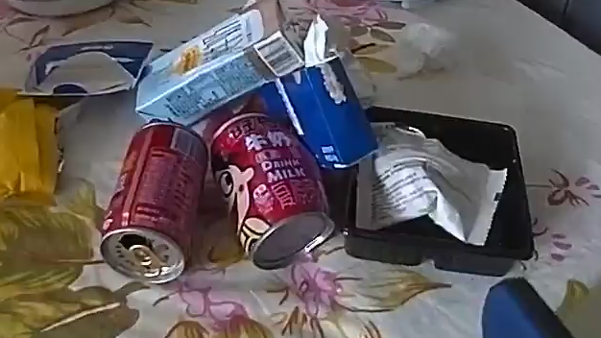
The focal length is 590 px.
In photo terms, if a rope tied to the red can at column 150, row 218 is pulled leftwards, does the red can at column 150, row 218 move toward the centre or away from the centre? away from the centre
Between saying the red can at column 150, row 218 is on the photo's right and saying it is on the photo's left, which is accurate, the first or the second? the second
